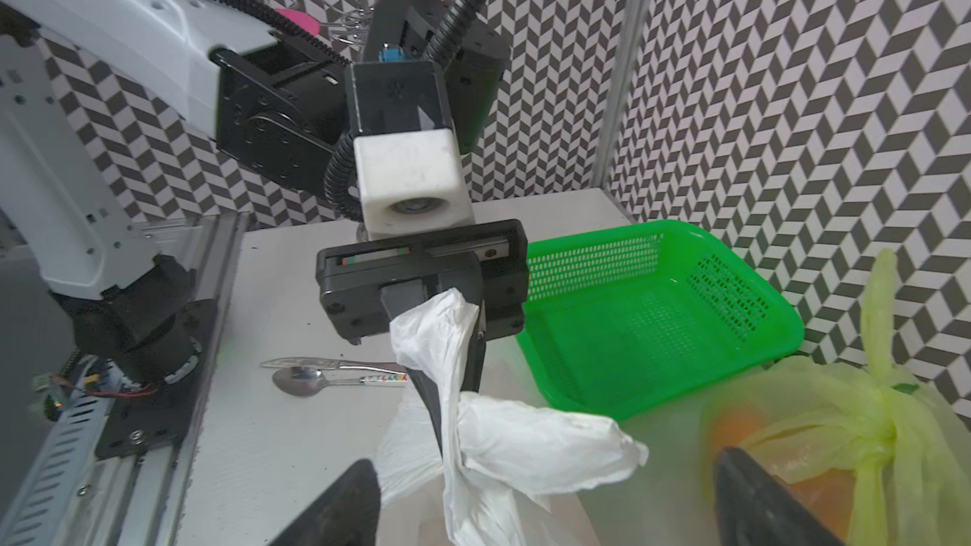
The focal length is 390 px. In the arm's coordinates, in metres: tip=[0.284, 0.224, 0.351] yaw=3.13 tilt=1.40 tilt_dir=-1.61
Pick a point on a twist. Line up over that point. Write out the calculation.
Twist: at (457, 434)
Where the gripper would land: below the picture
Error right in the picture ≈ -0.018 m
Error up in the picture ≈ 0.030 m
Picture right, in the arm's axes = (cos(yaw), sin(yaw)) = (cos(3.13), sin(3.13)) = (-1.000, 0.012)
Picture up, in the arm's axes = (-sin(yaw), cos(yaw)) = (-0.012, -1.000)
Move = error right · picture right + error up · picture up = -0.018 · (-1.000, 0.012) + 0.030 · (-0.012, -1.000) = (0.018, -0.030) m
Goal = tip + move = (0.284, 0.224) + (0.018, -0.030) = (0.302, 0.194) m
Distance to move = √(0.018² + (-0.030)²) = 0.035 m
Lined up before moving (within 0.02 m)? 0.035 ≥ 0.02, so no
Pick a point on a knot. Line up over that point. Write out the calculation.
Knot: at (883, 424)
Where the gripper would land: below the picture
Error right in the picture ≈ 0.307 m
Error up in the picture ≈ 0.126 m
Picture right, in the arm's axes = (cos(yaw), sin(yaw)) = (cos(3.13), sin(3.13)) = (-1.000, 0.012)
Picture up, in the arm's axes = (-sin(yaw), cos(yaw)) = (-0.012, -1.000)
Move = error right · picture right + error up · picture up = 0.307 · (-1.000, 0.012) + 0.126 · (-0.012, -1.000) = (-0.309, -0.122) m
Goal = tip + move = (0.284, 0.224) + (-0.309, -0.122) = (-0.025, 0.102) m
Distance to move = √((-0.309)² + (-0.122)²) = 0.332 m
Lined up before moving (within 0.02 m)? 0.332 ≥ 0.02, so no
